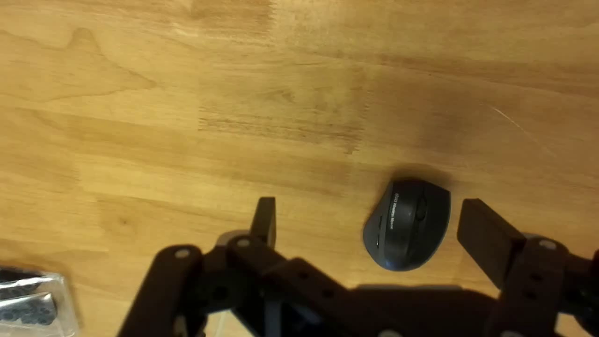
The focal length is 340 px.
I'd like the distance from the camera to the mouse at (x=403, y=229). 29.8 centimetres
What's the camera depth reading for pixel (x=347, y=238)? 34.0 centimetres
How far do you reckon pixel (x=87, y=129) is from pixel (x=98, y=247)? 13.8 centimetres
